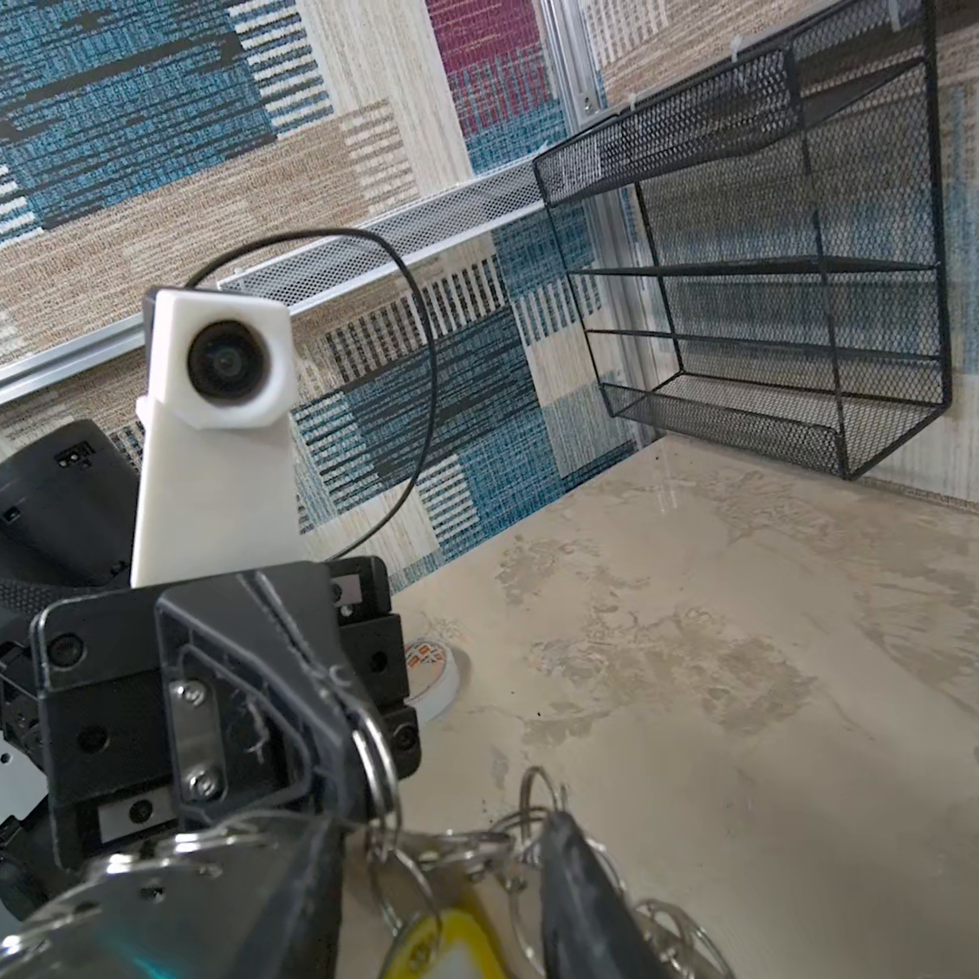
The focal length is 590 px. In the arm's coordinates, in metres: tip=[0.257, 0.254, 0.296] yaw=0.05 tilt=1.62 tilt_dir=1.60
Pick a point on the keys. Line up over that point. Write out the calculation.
Keys: at (454, 977)
Spot straight below the gripper: (459, 889)
Error right in the image: about -0.003 m
Error up in the image: about -0.009 m
Image right, in the arm's axes = (cos(yaw), sin(yaw)) = (cos(0.05), sin(0.05)) = (0.999, 0.050)
Image up, in the arm's axes = (-sin(yaw), cos(yaw)) = (-0.050, 0.999)
Move = error right * image right + error up * image up = -0.003 * (0.999, 0.050) + (-0.009) * (-0.050, 0.999) = (-0.003, -0.009) m
Goal = tip + move = (0.257, 0.254) + (-0.003, -0.009) = (0.254, 0.245) m
Length of the move = sqrt((-0.003)^2 + (-0.009)^2) = 0.009 m
Lined up before the move (within 0.02 m)? 0.009 < 0.02, so yes
